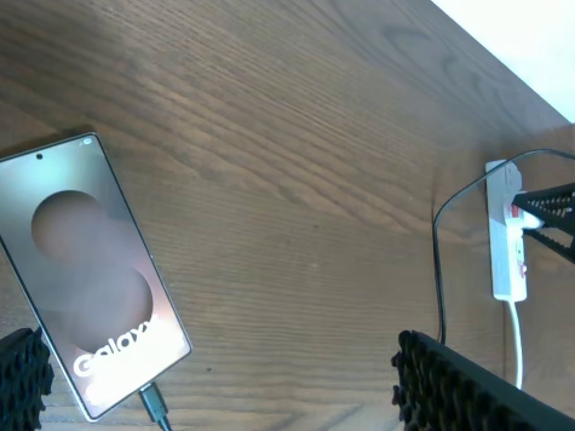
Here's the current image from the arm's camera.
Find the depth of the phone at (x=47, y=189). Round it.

roughly 23 centimeters

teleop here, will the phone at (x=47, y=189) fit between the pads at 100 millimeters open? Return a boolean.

true

